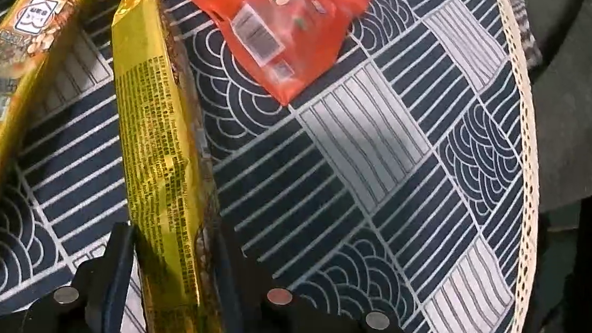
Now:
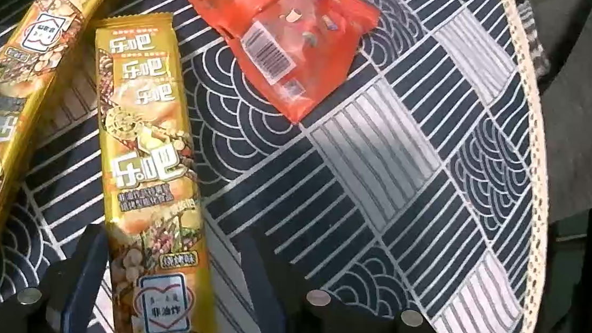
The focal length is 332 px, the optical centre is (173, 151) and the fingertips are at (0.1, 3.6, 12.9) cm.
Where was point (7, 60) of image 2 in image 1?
[0, 43]
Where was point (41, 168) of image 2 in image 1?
[33, 148]
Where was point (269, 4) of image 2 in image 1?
out of view
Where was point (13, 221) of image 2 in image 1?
[5, 202]
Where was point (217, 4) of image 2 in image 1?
out of view
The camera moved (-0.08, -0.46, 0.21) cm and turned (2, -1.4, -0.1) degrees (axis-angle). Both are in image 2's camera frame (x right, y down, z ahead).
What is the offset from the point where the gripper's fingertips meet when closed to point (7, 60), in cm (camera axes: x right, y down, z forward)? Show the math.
In image 1: (0, 43)
Lens distortion: too large to triangulate
Estimated depth ≈ 15.2 cm
Right of the camera ≈ -8.6 cm
Down from the camera ≈ -4.7 cm
Offset = (right, down, depth) - fingertips = (-8.6, -4.7, 15.2) - (0.1, 3.6, 12.9) = (-8.7, -8.3, 2.3) cm
Between the fingers? no
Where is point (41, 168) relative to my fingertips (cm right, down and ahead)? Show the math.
In image 1: (33, 148)
Lens distortion: small
Without the rotation = (33, 148) rotated by (-2, 1.4, 0.1) degrees = (42, 159)
Shift in y = 159 - 168 = -9 px, too small to triangulate
Estimated depth ≈ 17.0 cm
Right of the camera ≈ -7.2 cm
Down from the camera ≈ 0.9 cm
Offset = (right, down, depth) - fingertips = (-7.2, 0.9, 17.0) - (0.1, 3.6, 12.9) = (-7.3, -2.7, 4.1) cm
Between the fingers? no
